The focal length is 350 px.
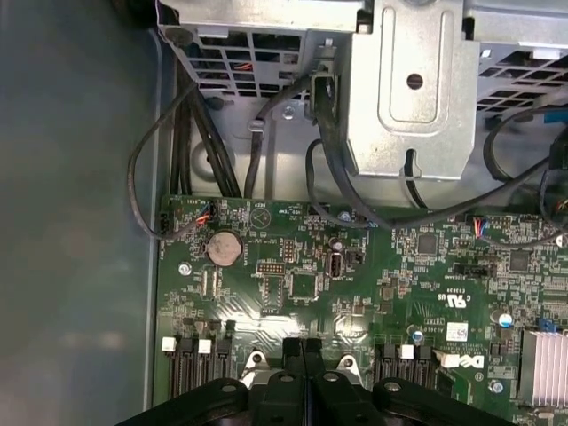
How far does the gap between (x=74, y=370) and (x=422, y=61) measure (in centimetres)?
17.1

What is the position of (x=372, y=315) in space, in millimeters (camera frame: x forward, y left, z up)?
(214, -55, -60)

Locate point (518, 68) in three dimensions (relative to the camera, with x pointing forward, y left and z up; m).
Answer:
(0.154, -0.105, 0.066)

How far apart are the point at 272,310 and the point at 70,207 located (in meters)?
0.131

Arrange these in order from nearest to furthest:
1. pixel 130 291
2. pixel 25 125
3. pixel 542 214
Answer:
1. pixel 25 125
2. pixel 130 291
3. pixel 542 214

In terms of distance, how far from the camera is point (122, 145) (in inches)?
6.31

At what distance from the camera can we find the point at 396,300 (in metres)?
0.214

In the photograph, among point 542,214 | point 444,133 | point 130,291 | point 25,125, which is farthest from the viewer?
point 542,214

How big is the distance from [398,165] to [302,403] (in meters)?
0.087

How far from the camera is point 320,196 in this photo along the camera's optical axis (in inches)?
8.77

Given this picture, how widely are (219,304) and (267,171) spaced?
88 mm

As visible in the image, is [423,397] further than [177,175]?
No

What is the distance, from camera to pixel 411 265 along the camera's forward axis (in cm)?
21.4

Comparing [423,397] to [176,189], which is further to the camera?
[176,189]

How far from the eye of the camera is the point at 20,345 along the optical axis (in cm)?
9.5

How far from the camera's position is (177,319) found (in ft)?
0.698

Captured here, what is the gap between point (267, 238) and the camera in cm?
21.3

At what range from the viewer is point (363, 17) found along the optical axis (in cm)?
13.3

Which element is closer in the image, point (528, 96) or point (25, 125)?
point (25, 125)

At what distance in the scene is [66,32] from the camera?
10.9cm

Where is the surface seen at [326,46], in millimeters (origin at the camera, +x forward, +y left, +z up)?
(144, -18, 70)

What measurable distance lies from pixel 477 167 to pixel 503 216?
3.5 cm

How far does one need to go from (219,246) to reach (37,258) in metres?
0.112
